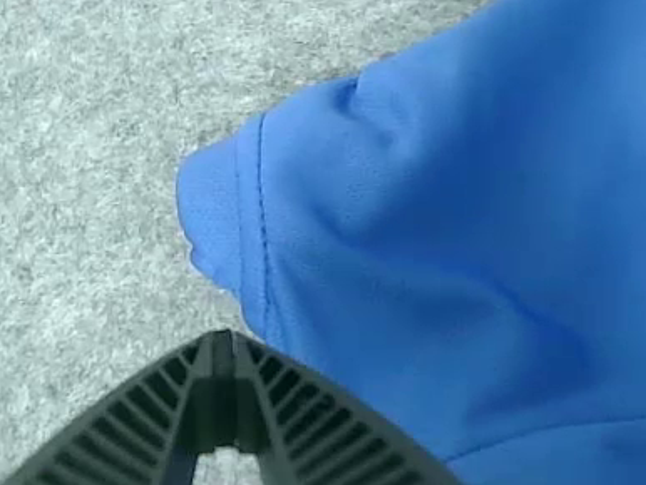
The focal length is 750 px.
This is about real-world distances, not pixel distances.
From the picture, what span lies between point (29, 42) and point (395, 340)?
16.7cm

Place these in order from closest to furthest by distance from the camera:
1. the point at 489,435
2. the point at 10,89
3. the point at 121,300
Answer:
the point at 489,435 < the point at 121,300 < the point at 10,89

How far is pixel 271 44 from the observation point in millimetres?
237

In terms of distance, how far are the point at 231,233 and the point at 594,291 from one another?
9.0 cm

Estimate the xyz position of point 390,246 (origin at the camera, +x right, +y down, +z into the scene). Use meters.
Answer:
(0.017, 0.001, 0.187)

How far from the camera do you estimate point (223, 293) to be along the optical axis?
0.223 m

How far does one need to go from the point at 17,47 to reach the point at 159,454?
8.07 inches

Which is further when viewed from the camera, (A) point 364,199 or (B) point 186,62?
(B) point 186,62

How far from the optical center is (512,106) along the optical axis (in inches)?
7.33

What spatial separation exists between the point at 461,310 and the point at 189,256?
0.281 ft

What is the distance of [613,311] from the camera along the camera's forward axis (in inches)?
7.31

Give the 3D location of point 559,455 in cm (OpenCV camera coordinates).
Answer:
(5.5, 5.0, 18.1)

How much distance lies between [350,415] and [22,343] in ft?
0.533

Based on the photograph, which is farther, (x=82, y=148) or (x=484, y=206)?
(x=82, y=148)

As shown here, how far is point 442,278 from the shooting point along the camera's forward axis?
0.187 meters

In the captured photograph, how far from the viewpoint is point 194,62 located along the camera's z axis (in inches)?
9.51

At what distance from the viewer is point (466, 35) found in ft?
0.612

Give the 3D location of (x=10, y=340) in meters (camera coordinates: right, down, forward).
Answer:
(-0.098, 0.031, 0.234)

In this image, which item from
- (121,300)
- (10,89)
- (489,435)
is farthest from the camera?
(10,89)

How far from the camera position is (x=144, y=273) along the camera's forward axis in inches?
9.04

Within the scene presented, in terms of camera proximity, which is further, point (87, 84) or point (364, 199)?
point (87, 84)

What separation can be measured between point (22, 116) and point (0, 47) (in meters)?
0.029

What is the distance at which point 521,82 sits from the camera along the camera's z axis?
0.610ft
